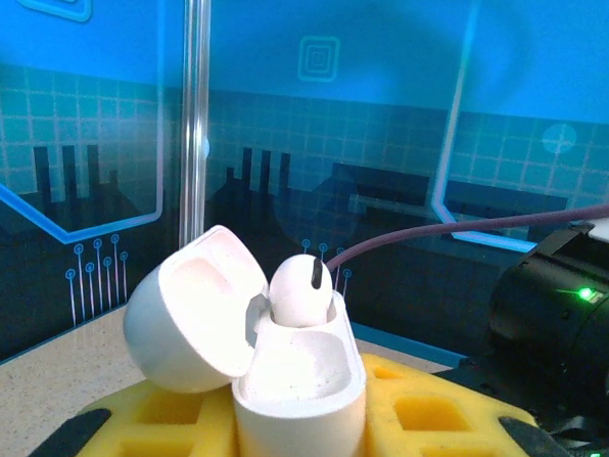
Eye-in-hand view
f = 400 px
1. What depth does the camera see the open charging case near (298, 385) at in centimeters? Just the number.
6.2
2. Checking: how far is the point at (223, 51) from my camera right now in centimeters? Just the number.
77.4
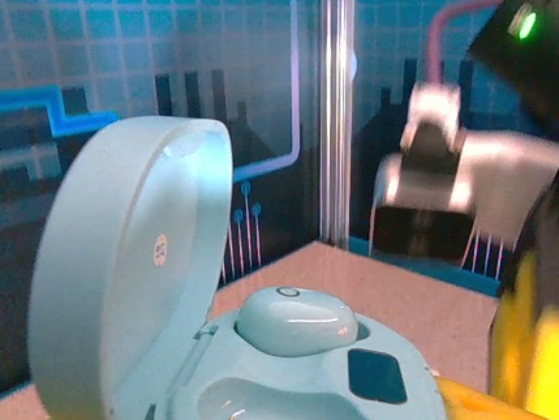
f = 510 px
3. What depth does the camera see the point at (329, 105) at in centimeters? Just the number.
81.9
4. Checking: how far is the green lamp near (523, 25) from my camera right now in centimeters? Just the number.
21.8
